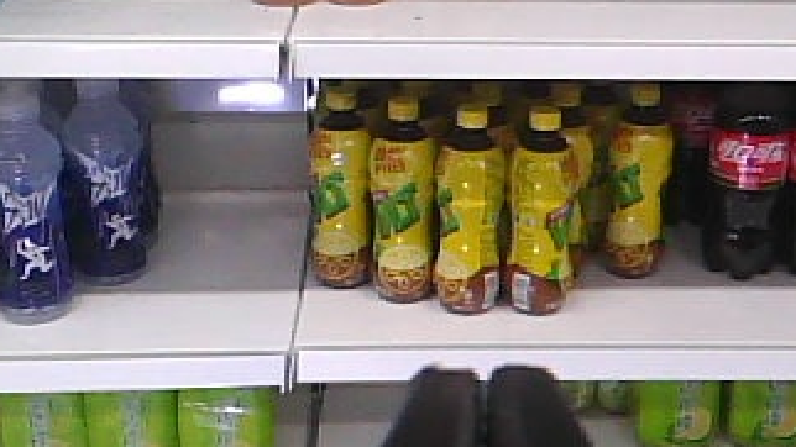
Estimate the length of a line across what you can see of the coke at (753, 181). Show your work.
Actual size ≈ 6.8 cm
Opposite edges: (713, 177), (781, 184)
Size in pixels = √((781 − 713)² + (184 − 177)²) = 68 px
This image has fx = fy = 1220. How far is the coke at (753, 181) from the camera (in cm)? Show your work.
Distance from the camera = focal length × actual size / size in pixels = 1220 × 6.8 / 68 = 122.0 cm
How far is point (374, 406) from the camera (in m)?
1.48
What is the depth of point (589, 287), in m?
1.24
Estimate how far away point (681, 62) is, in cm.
103.6
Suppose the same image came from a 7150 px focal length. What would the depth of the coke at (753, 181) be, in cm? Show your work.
Distance from the camera = focal length × actual size / size in pixels = 7150 × 6.8 / 68 = 715.0 cm
